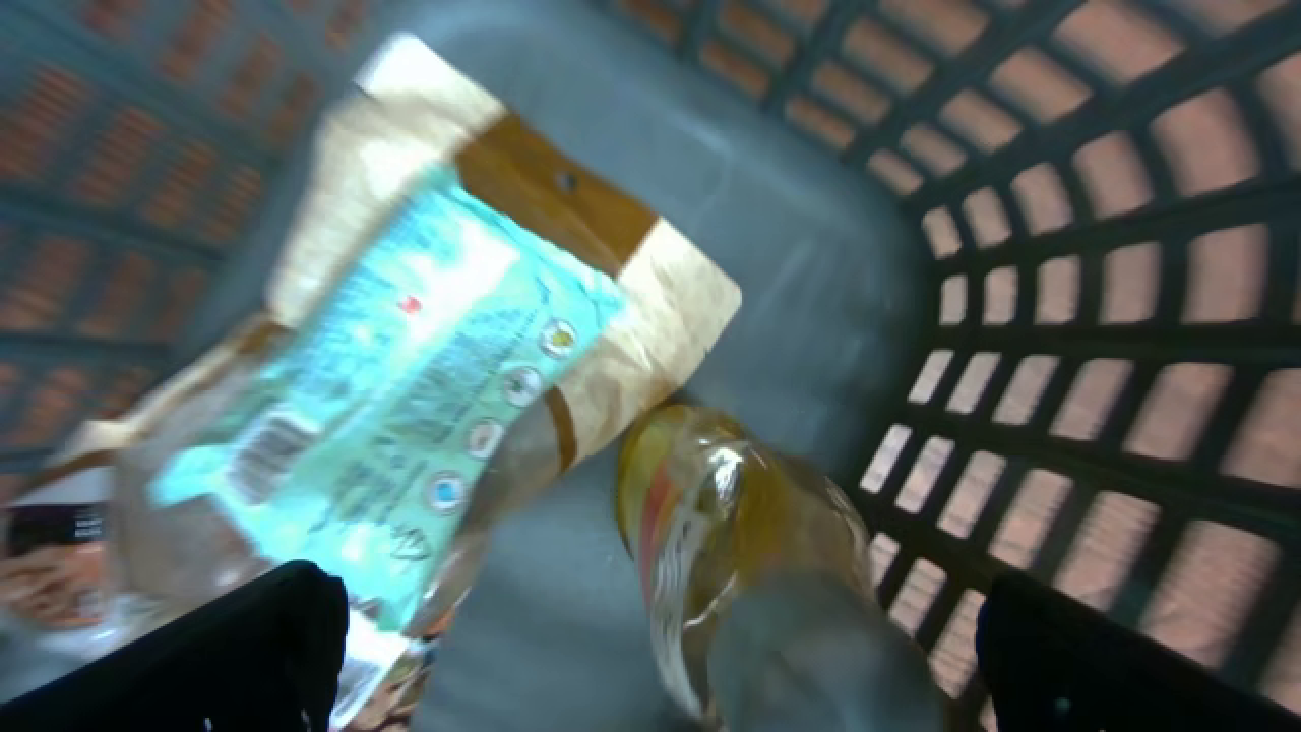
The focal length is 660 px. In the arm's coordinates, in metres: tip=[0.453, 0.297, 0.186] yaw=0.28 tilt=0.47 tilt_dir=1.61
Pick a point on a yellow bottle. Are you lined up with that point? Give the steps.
Yellow bottle: pixel (783, 653)
Going straight down, the gripper lands at: (598, 456)
Offset right in the picture ≈ 0.019 m
Offset up in the picture ≈ -0.006 m
Picture right, in the arm's axes = (cos(yaw), sin(yaw)) = (cos(0.28), sin(0.28)) = (0.961, 0.276)
Picture up, in the arm's axes = (-sin(yaw), cos(yaw)) = (-0.276, 0.961)
Move = offset right · picture right + offset up · picture up = 0.019 · (0.961, 0.276) + (-0.006) · (-0.276, 0.961) = (0.020, -0.001) m
Goal = tip + move = (0.453, 0.297) + (0.020, -0.001) = (0.473, 0.296) m
Length of the move = √(0.020² + (-0.001)²) = 0.02002 m
Lined up (within 0.02 m)? 0.02002 ≥ 0.02, so no
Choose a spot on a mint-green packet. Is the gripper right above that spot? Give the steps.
Mint-green packet: pixel (336, 464)
Going straight down, the gripper lands at: (598, 456)
Offset right in the picture ≈ -0.077 m
Offset up in the picture ≈ 0.005 m
Picture right, in the arm's axes = (cos(yaw), sin(yaw)) = (cos(0.28), sin(0.28)) = (0.961, 0.276)
Picture up, in the arm's axes = (-sin(yaw), cos(yaw)) = (-0.276, 0.961)
Move = offset right · picture right + offset up · picture up = -0.077 · (0.961, 0.276) + 0.005 · (-0.276, 0.961) = (-0.075, -0.016) m
Goal = tip + move = (0.453, 0.297) + (-0.075, -0.016) = (0.378, 0.281) m
Length of the move = √((-0.075)² + (-0.016)²) = 0.077 m
Lined up (within 0.02 m)? 0.077 ≥ 0.02, so no
